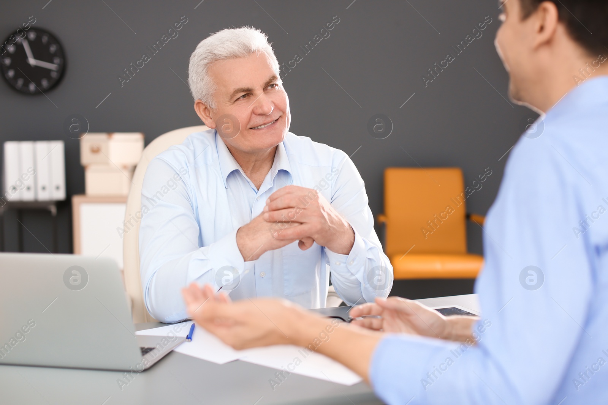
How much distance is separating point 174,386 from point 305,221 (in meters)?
0.61

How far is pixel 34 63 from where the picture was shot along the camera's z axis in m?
3.83

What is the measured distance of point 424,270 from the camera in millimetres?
3160

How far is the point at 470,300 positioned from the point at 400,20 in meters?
3.16

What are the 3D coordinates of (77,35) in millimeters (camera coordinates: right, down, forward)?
(-1766, -1300, 3869)

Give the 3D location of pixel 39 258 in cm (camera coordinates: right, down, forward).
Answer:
(-47, 10, 88)

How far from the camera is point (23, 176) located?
3598 millimetres

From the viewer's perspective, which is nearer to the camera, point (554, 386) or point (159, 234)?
point (554, 386)

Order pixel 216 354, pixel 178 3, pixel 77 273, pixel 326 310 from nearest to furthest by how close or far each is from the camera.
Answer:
1. pixel 77 273
2. pixel 216 354
3. pixel 326 310
4. pixel 178 3

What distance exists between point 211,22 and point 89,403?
11.8ft

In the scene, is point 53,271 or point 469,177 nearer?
point 53,271

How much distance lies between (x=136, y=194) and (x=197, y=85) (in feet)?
1.48

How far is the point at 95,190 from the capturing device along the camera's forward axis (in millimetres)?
3613

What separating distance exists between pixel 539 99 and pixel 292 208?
778 millimetres

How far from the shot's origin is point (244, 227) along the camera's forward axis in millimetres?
1388

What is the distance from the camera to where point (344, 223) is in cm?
145

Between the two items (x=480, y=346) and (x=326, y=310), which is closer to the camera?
(x=480, y=346)

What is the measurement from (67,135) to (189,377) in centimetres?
358

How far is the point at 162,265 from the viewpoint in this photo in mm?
1388

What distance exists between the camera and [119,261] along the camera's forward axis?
354 cm

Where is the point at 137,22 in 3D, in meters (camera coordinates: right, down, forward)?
(-1.31, -1.42, 3.90)

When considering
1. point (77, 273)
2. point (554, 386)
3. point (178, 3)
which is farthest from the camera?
point (178, 3)

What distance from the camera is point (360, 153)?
4152 millimetres
